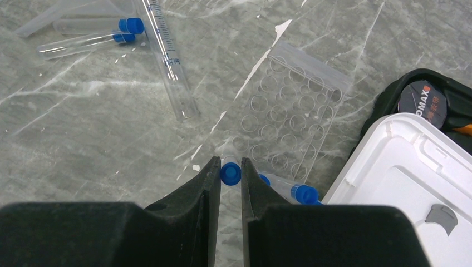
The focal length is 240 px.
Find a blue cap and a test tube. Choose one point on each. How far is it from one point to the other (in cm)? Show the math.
Blue cap: at (230, 172), depth ~ 14.1 cm
Test tube: at (68, 26), depth ~ 21.7 cm
Gap in the image plane ~ 19.2 cm
Depth gap = 21.7 - 14.1 = 7.6 cm
Straight-line distance = sqrt(gap in the image plane**2 + depth gap**2) = sqrt(19.2**2 + 7.6**2) = 20.6 cm
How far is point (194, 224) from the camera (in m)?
0.062
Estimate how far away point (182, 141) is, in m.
0.231
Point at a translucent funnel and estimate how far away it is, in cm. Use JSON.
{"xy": [122, 11], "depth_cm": 22.4}
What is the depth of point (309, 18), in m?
0.248
